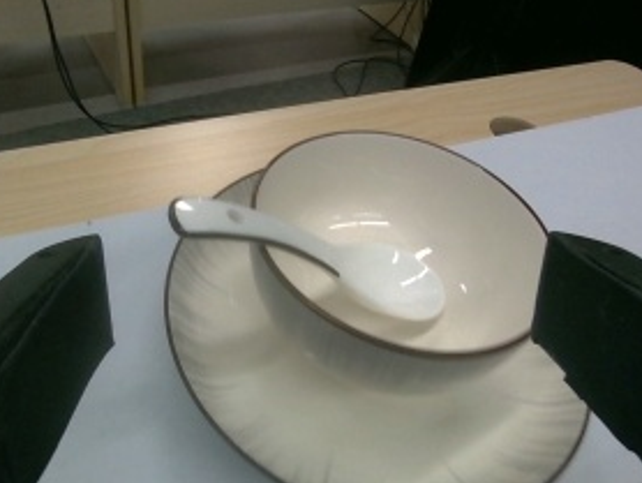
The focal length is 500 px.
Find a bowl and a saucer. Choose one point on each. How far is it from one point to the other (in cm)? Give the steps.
Bowl: at (366, 186), depth ≈ 23.3 cm
Saucer: at (472, 437), depth ≈ 20.2 cm
Difference across the image ≈ 11.1 cm
Depth difference = 23.3 - 20.2 = 3.1 cm
Distance = √(difference across the image² + depth difference²) = √(11.1² + 3.1²) = 11.5 cm
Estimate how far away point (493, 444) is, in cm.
19.6
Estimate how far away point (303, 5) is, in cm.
156.3
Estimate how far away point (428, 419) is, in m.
0.210
